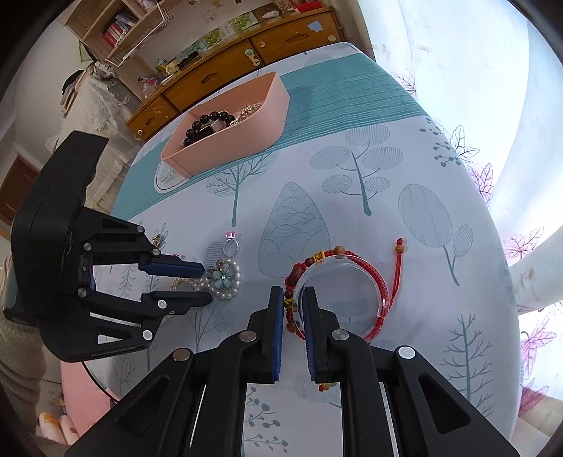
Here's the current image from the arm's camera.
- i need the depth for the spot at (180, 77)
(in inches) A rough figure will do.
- 26 in from the camera.
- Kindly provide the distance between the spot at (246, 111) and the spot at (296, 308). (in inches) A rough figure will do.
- 10 in or so.
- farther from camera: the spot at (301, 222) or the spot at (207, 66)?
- The spot at (207, 66) sits farther back.
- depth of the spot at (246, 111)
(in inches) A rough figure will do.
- It's about 10 in away.
